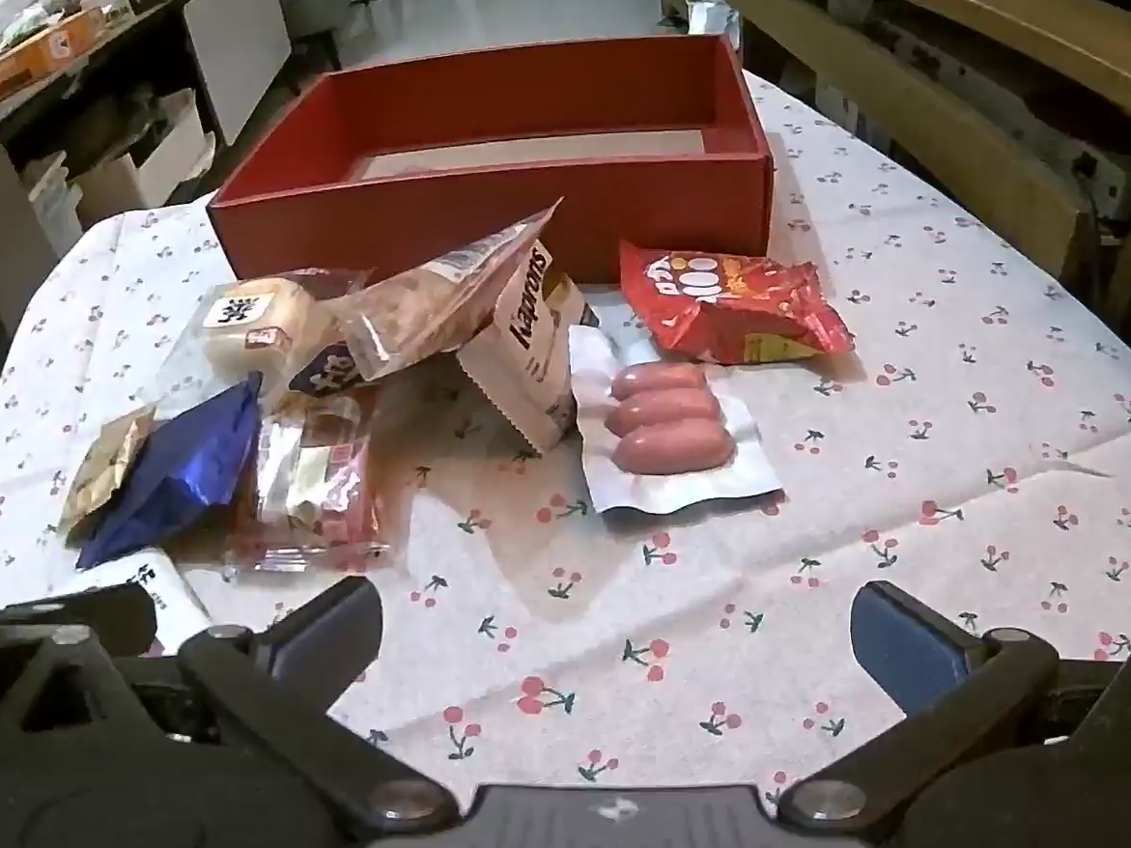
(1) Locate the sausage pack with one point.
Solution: (673, 420)
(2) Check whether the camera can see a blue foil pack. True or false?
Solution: True
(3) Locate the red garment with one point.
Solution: Not found
